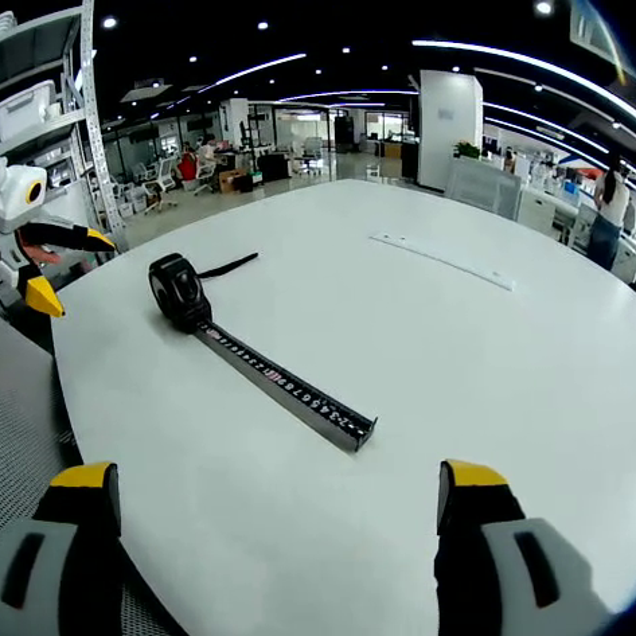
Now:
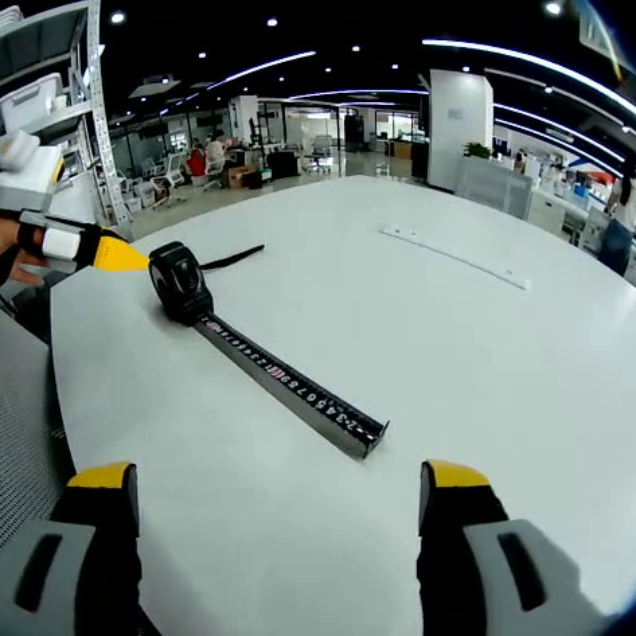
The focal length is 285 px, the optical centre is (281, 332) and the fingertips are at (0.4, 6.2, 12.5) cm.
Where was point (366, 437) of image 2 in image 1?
[357, 432]
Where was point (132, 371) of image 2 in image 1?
[136, 378]
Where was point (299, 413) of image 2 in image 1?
[296, 413]
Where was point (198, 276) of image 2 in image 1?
[197, 286]
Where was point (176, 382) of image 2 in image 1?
[179, 387]
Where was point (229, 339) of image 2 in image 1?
[228, 345]
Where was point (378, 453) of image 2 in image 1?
[369, 447]
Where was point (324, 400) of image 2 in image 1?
[318, 399]
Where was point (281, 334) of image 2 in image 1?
[277, 339]
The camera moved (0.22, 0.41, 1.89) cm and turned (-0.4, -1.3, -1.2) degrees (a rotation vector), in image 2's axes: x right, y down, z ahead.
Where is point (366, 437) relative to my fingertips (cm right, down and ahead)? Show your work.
In image 1: (357, 432)
Lens distortion: small
Corrected for the turn = (357, 432) rotated by (0.4, 1.3, 1.2) degrees = (362, 432)
Shift in y = 432 - 437 = -5 px, too small to triangulate
Estimated depth ~ 18.0 cm
Right of the camera ~ 5.9 cm
Down from the camera ~ 7.2 cm
Offset = (right, down, depth) - fingertips = (5.9, 7.2, 18.0) - (0.4, 6.2, 12.5) = (5.5, 1.0, 5.5) cm
Would the fingertips close on that exact spot? no
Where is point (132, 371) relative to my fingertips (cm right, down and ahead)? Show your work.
In image 1: (136, 378)
Lens distortion: too large to triangulate
Estimated depth ~ 26.9 cm
Right of the camera ~ -15.7 cm
Down from the camera ~ 4.1 cm
Offset = (right, down, depth) - fingertips = (-15.7, 4.1, 26.9) - (0.4, 6.2, 12.5) = (-16.1, -2.1, 14.4) cm
Would the fingertips close on that exact spot? no
